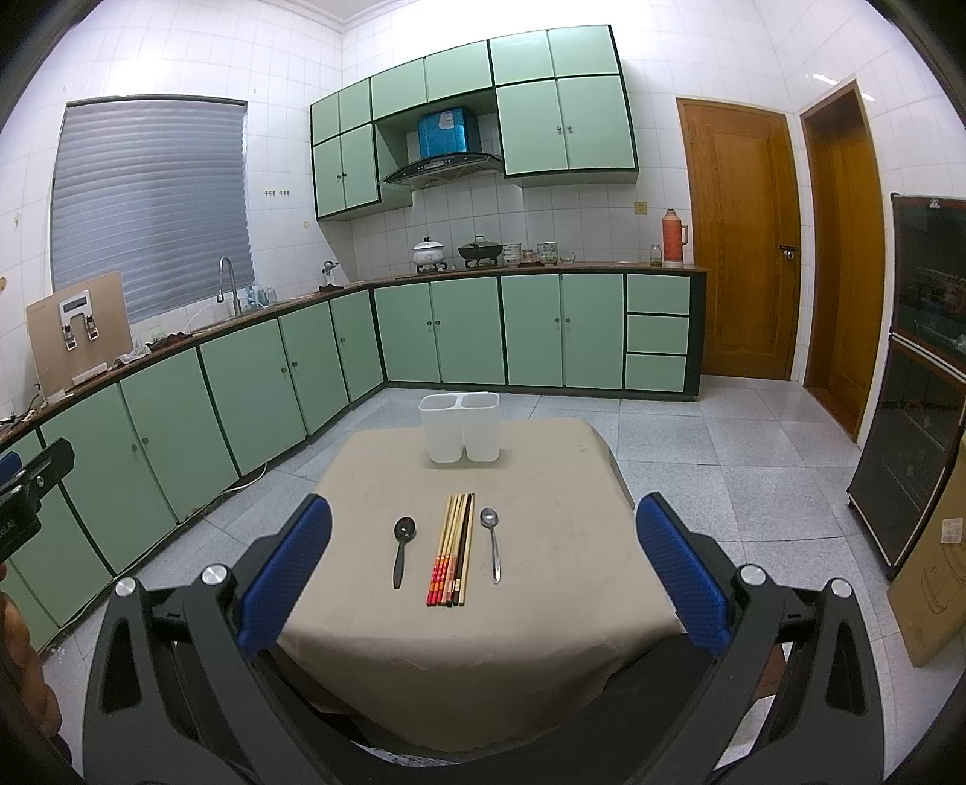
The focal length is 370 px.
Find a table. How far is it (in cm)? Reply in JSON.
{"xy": [544, 460], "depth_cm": 72.0}
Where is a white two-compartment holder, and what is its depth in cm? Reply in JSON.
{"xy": [461, 426], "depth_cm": 71.0}
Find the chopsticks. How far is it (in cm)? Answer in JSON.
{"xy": [453, 546], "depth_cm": 51.7}
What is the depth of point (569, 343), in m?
2.129
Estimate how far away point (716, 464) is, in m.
1.403
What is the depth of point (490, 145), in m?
2.264
